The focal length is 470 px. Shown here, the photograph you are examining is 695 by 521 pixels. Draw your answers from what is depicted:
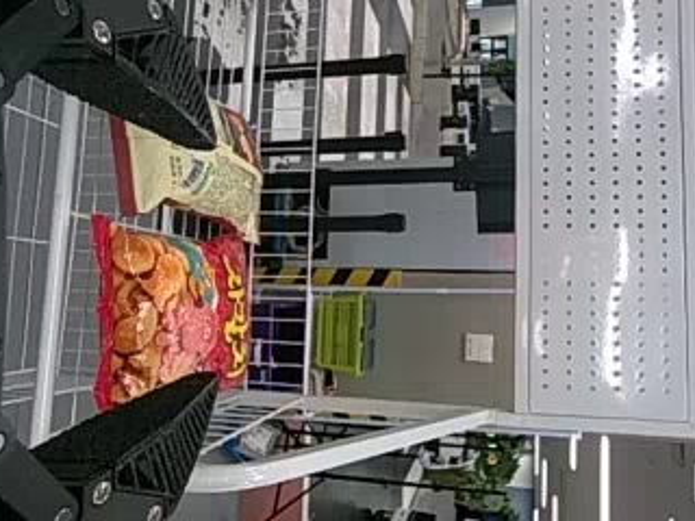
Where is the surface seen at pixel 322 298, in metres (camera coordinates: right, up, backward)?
(-0.100, -0.162, -2.039)

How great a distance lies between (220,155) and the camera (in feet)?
1.45

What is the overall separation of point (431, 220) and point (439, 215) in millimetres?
47

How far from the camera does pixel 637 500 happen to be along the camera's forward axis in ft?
8.73

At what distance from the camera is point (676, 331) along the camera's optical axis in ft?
1.50

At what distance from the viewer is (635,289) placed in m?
0.47

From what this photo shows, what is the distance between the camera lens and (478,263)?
2.17 meters

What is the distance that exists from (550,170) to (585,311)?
0.16 metres

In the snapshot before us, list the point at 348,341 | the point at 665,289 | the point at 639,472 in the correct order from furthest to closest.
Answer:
1. the point at 639,472
2. the point at 348,341
3. the point at 665,289

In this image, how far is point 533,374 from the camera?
19.18 inches

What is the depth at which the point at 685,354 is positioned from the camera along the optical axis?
451 mm

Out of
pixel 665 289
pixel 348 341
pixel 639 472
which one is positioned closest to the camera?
pixel 665 289

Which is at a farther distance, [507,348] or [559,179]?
[507,348]

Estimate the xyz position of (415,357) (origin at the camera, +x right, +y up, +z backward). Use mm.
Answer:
(324, -452, -2187)

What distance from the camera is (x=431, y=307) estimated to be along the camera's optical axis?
2183 mm

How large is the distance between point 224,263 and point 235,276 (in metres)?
0.02

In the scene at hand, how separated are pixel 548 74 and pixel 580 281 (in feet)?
0.79

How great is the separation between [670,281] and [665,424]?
0.15m

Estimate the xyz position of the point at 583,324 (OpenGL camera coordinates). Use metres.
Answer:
(0.253, -0.069, -0.480)

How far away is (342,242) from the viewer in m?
2.39

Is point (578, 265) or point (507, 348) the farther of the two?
point (507, 348)

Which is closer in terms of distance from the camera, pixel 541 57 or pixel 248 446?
pixel 541 57

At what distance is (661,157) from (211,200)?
472 mm
